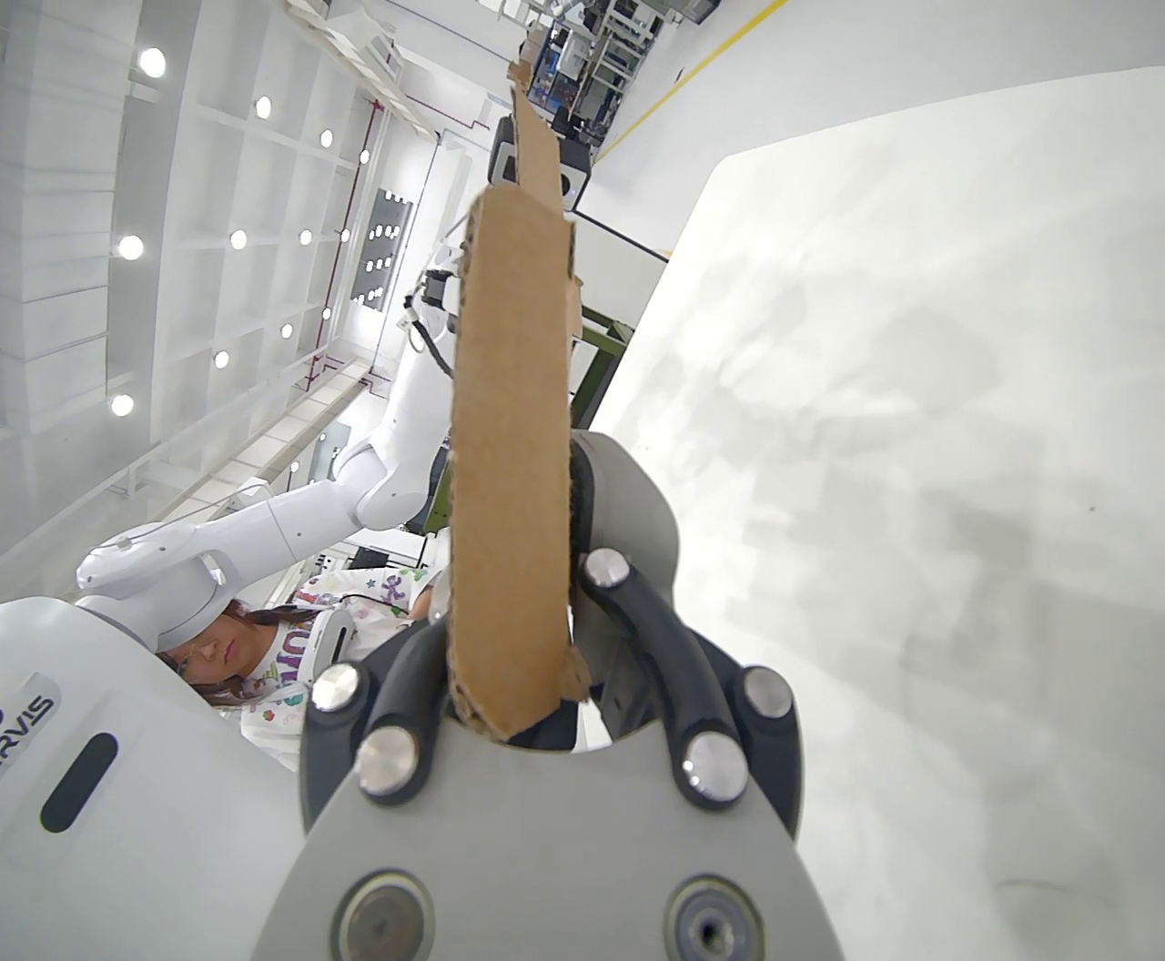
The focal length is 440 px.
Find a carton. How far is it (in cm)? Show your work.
Pixel: (511, 363)
Endpoints: (510, 182), (518, 734)
Size in the image = √((518 − 510)² + (734 − 182)²) = 552 px
Real size ≈ 9.8 cm
Depth = focal length × real size ÷ size in the image = 440 × 9.8 ÷ 552 = 7.8 cm
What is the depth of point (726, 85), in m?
2.071
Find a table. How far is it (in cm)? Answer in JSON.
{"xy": [909, 456], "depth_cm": 22.6}
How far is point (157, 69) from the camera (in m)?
3.054
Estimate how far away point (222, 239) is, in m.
4.301
